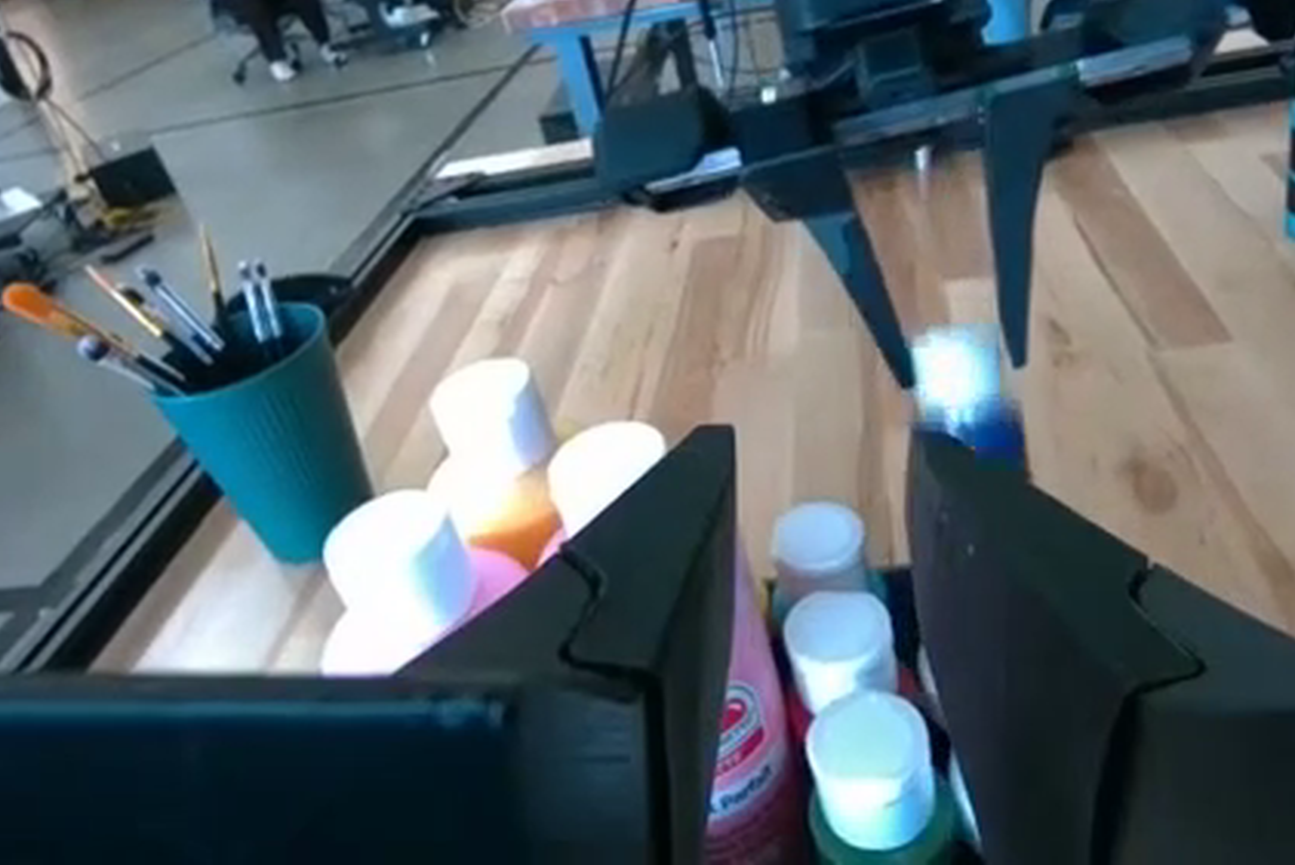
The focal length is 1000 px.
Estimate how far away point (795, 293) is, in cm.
62.4
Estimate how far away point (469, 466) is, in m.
0.246
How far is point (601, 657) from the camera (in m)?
0.060
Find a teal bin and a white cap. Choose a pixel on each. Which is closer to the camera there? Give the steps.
Teal bin: at (269, 435), depth ≈ 43.9 cm
White cap: at (868, 731), depth ≈ 21.9 cm
Comparison: 21.9 < 43.9
Answer: white cap
